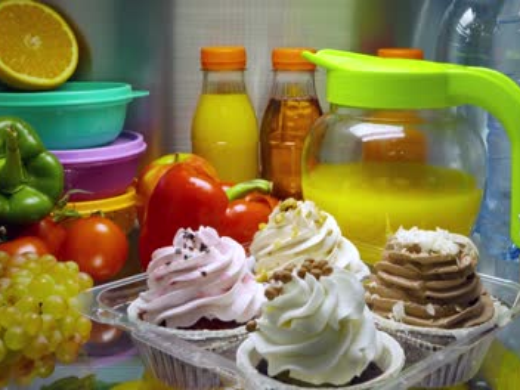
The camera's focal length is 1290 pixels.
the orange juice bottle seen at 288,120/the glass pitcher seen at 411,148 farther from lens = the orange juice bottle
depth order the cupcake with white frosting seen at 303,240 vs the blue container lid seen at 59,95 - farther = the blue container lid
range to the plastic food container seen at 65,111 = 109.5 centimetres
